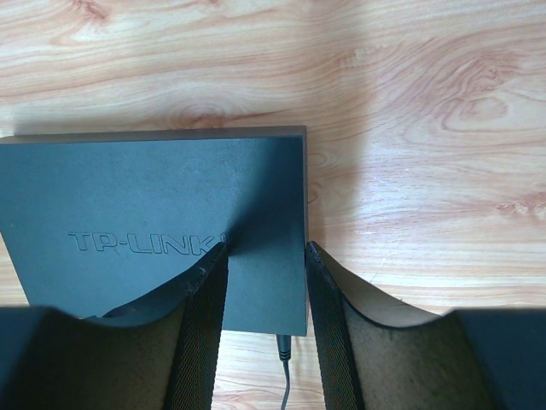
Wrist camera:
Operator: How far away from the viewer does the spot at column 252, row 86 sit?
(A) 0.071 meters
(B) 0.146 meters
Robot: B
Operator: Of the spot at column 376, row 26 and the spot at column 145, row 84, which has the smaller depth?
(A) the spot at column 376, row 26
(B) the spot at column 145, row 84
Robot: A
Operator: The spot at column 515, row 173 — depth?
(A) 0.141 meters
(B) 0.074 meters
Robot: A
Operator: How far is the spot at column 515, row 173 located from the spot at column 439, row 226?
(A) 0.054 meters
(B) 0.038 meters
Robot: B
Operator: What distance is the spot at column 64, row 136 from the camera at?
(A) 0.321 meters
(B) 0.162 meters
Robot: B
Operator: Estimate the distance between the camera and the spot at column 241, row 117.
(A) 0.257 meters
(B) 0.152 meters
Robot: B
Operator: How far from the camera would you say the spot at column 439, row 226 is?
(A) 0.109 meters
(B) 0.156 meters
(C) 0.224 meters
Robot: B
